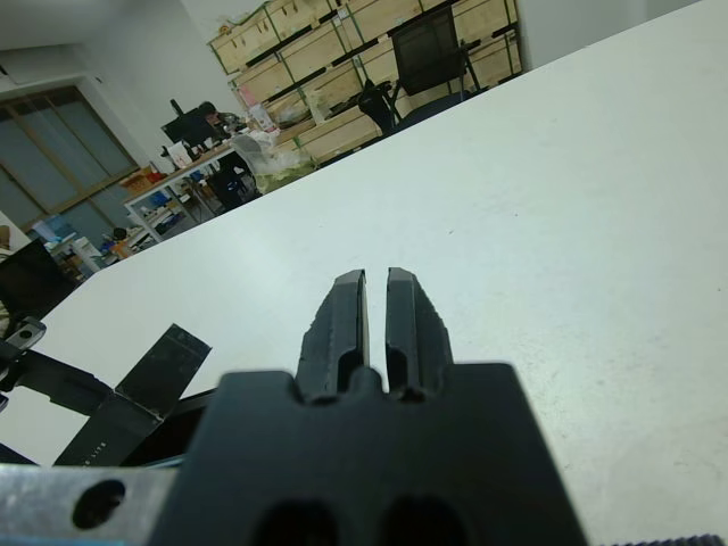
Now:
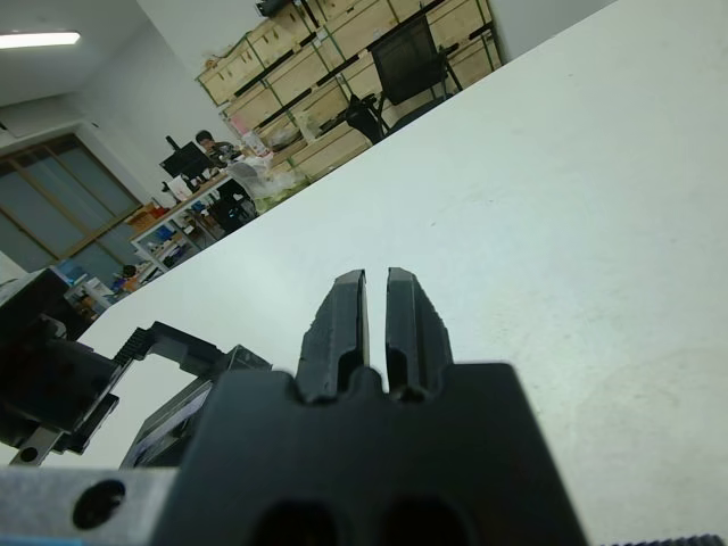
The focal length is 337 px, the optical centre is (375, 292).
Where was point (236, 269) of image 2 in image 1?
[234, 250]
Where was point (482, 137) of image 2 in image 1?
[508, 144]
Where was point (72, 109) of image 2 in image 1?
[76, 61]
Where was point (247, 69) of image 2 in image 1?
[262, 40]
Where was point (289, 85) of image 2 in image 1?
[303, 62]
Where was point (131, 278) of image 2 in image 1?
[121, 241]
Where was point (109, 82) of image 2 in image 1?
[118, 37]
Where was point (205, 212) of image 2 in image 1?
[203, 182]
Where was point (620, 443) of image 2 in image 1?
[655, 513]
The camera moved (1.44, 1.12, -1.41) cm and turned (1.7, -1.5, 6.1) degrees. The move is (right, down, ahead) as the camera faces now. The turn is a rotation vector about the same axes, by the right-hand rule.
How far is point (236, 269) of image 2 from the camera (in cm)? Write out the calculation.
Match in image 1: (234, 250)
Lens distortion: small
With the camera's turn undone = (234, 250) rotated by (-1.7, 1.5, -6.1) degrees = (242, 275)
Shift in x = 242 - 236 = 6 px, too small to triangulate
Depth by eye ≈ 50.7 cm
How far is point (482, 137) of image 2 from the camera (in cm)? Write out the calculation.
Match in image 1: (508, 144)
Lens distortion: small
With the camera's turn undone = (508, 144) rotated by (-1.7, 1.5, -6.1) degrees = (500, 141)
Shift in x = 500 - 482 = 18 px
Pixels from centre = 500 - 375 = 125 px
Depth = (focal length × move right - pixels from centre × move ahead) / shift = (337 × 1.44 - 125 × (-1.41)) / 18 = (485.28 - (-176.25)) / 18 = 661.53 / 18 = 36.8 cm
